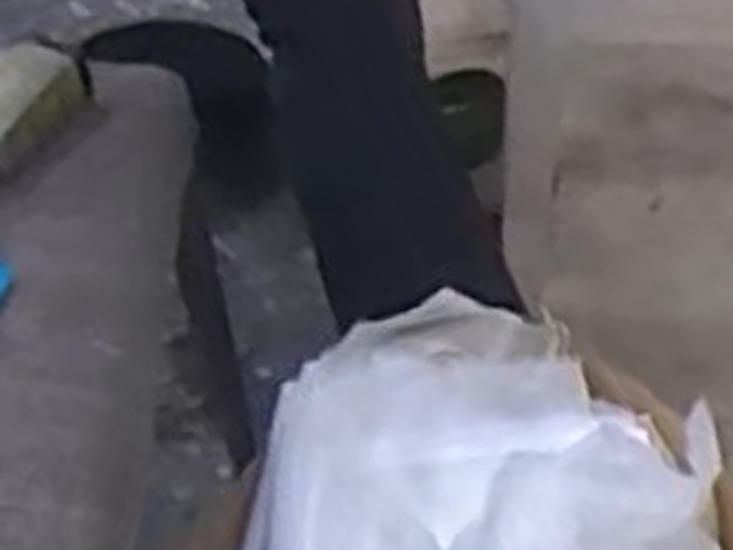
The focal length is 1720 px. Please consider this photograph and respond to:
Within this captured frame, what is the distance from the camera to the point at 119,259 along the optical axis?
3.455ft

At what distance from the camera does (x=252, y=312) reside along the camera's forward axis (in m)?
1.67

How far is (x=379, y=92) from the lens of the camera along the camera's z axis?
4.426 feet

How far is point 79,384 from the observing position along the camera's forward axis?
947 mm

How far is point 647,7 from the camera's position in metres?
1.28

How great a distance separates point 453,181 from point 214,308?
0.29 metres

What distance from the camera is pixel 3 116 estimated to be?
3.466ft

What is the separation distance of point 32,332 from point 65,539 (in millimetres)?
155

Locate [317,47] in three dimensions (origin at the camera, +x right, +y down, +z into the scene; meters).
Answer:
(-0.036, -0.168, 1.273)

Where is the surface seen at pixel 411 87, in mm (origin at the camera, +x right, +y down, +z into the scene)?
(35, -147, 1350)

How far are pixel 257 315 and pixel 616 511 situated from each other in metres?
0.66

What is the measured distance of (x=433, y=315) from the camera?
122.0 cm

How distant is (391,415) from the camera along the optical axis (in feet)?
3.85

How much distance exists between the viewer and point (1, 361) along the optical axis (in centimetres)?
96.3

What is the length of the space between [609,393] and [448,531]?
0.580ft

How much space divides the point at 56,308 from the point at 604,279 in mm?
753

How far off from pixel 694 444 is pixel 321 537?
0.815 ft

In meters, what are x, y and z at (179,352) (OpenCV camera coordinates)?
(-0.172, 0.071, 1.624)
